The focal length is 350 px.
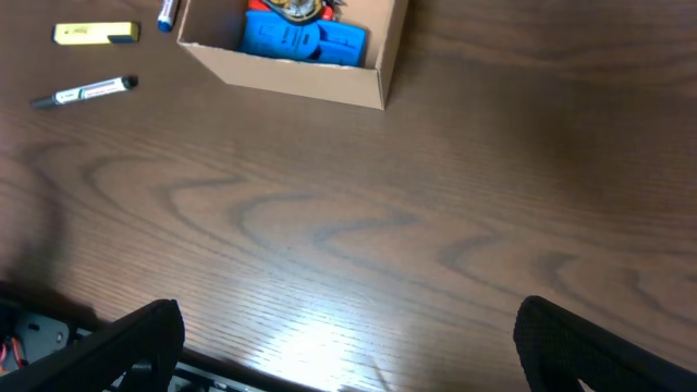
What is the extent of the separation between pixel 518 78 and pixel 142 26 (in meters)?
0.458

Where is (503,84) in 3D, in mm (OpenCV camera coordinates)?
(168, -117, 374)

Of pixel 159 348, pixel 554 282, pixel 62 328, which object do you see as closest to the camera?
pixel 159 348

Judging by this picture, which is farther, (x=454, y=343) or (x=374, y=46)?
(x=374, y=46)

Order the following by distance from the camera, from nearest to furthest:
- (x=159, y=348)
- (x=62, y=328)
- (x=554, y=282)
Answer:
(x=159, y=348), (x=554, y=282), (x=62, y=328)

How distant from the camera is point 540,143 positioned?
0.362 metres

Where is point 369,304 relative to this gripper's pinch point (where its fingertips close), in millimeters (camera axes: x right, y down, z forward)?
(26, 80, 275)

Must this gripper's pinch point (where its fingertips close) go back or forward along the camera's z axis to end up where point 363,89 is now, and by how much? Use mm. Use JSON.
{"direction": "forward", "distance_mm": 243}

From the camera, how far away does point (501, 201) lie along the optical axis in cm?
36.2

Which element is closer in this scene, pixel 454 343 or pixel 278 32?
pixel 454 343

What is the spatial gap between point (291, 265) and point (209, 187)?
132 mm

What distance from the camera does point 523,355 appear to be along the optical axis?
0.090m

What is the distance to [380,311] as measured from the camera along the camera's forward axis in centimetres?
36.8

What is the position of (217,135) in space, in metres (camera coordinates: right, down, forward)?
(-0.150, -0.069, 0.414)

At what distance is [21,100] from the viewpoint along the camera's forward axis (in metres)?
0.459

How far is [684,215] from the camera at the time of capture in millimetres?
337

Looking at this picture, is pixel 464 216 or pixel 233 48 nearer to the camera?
pixel 464 216

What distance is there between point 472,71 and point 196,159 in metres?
0.327

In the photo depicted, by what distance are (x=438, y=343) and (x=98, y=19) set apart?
0.572 meters

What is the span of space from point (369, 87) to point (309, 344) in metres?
0.269

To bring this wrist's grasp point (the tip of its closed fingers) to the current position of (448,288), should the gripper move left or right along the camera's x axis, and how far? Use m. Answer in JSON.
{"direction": "right", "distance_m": 0.105}

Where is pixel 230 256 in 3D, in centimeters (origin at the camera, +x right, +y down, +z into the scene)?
(-12.9, 7.0, 39.7)

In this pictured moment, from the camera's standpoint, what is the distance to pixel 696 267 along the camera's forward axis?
1.085 ft

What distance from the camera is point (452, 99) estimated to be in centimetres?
38.0

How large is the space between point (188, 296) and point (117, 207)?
14.2 cm

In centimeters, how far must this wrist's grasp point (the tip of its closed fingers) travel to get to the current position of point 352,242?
28.5

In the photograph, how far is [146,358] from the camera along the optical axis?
0.083 meters
